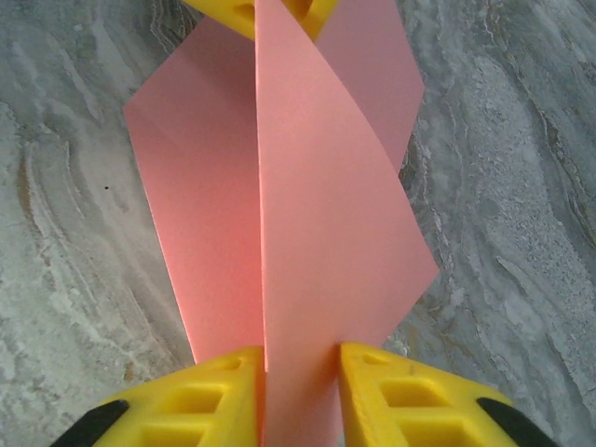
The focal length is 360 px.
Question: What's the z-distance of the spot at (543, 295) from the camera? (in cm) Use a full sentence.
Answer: From the look of it, the spot at (543, 295) is 16.6 centimetres from the camera.

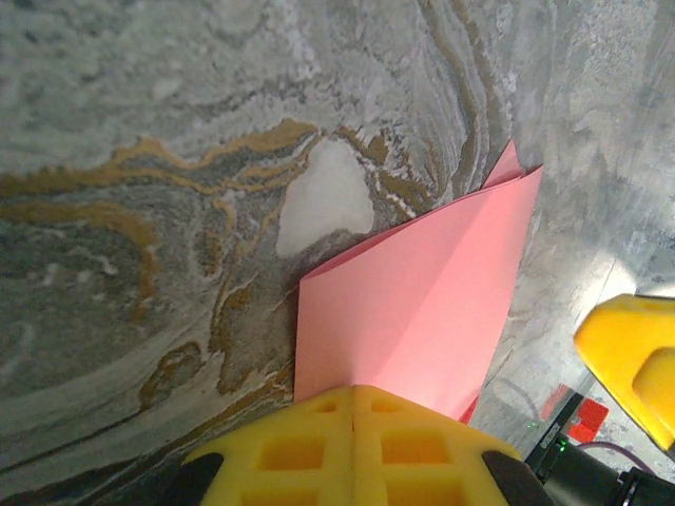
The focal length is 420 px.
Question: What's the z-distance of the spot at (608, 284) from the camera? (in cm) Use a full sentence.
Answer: From the look of it, the spot at (608, 284) is 33.0 centimetres from the camera.

